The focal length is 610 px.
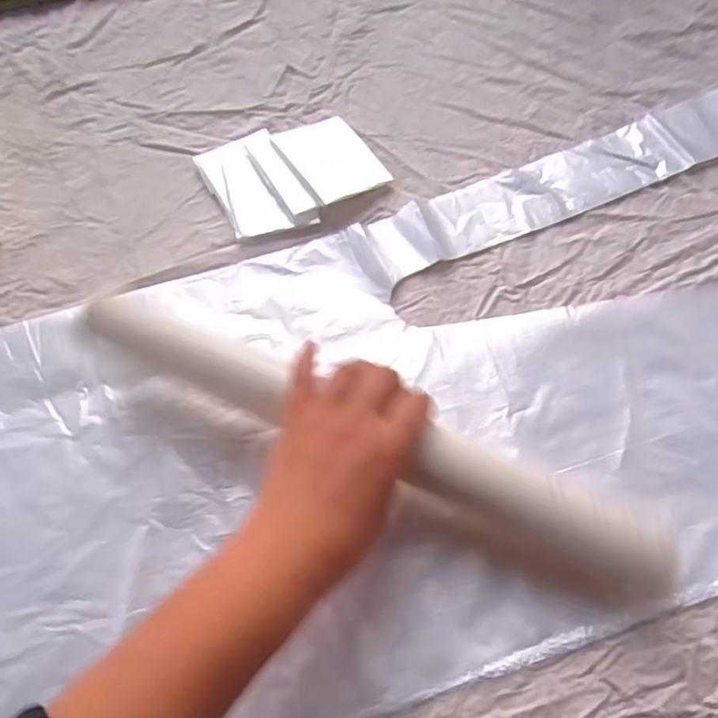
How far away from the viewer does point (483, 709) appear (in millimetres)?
323

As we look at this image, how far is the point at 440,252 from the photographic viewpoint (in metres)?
0.44

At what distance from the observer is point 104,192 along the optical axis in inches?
19.09

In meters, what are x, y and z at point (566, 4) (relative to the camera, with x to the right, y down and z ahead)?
(0.192, -0.328, 0.567)

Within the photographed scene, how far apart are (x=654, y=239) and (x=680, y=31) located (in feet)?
0.75

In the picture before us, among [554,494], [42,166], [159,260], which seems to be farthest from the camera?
[42,166]

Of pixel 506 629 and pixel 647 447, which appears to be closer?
pixel 506 629

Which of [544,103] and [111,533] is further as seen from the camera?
[544,103]

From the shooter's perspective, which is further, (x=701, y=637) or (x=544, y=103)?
(x=544, y=103)

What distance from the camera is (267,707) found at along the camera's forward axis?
0.33 meters

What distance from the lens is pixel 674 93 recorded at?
19.94 inches

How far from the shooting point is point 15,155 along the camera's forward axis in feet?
1.66

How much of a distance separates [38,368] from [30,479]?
0.252 ft

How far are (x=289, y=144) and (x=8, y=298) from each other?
0.782ft

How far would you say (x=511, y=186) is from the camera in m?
0.47

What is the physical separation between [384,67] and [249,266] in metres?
0.23

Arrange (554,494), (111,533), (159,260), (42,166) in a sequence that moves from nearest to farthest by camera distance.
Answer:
(554,494) → (111,533) → (159,260) → (42,166)

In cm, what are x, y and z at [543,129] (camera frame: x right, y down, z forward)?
(15.0, -18.8, 50.1)

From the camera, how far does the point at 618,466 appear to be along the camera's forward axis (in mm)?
376

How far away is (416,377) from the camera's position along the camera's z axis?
406 millimetres

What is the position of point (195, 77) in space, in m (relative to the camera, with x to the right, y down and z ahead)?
(-0.143, -0.247, 0.542)

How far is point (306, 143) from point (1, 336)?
265mm

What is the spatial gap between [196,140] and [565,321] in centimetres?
32.8
